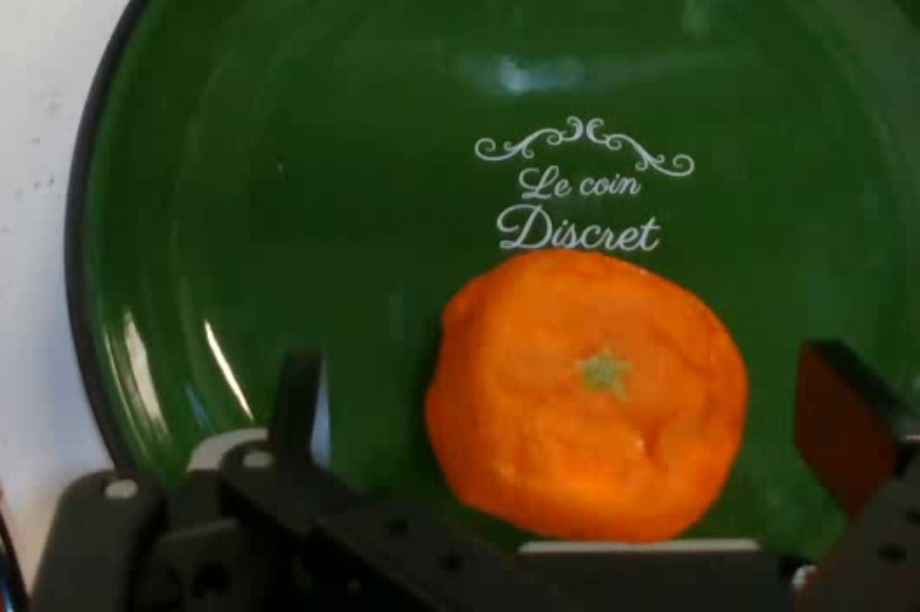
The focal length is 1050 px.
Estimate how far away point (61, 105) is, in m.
0.265
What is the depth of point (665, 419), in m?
0.201
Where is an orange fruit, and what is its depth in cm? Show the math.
Pixel: (583, 410)
Opposite edges: (436, 366), (742, 430)
Span in pixels = √((742 − 436)² + (430 − 366)²) = 313 px
True span ≈ 6.2 cm
Depth = focal length × true span ÷ span in pixels = 1050 × 6.2 ÷ 313 = 20.8 cm
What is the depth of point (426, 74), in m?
0.267
